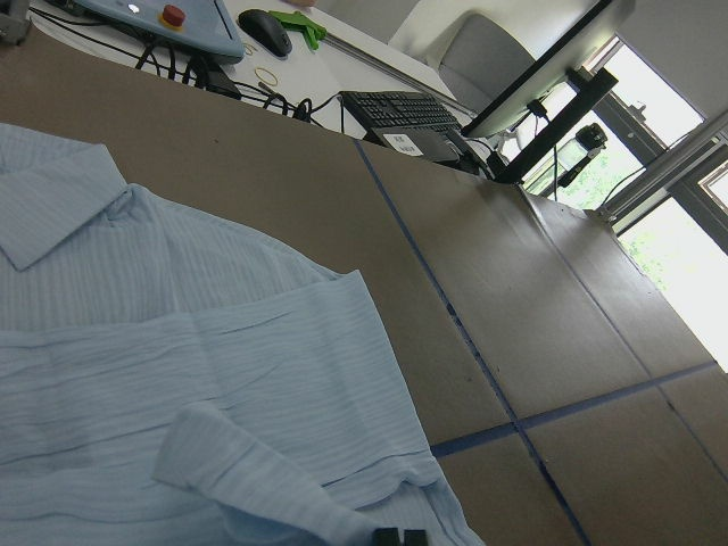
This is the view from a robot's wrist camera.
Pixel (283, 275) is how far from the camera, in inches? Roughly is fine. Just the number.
17
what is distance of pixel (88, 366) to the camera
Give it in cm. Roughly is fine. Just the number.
28
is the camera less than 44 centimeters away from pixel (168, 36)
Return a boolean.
false
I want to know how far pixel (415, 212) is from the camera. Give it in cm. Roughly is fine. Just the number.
65
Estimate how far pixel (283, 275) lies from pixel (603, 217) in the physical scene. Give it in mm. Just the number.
1030
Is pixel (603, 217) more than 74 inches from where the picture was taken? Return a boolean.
false
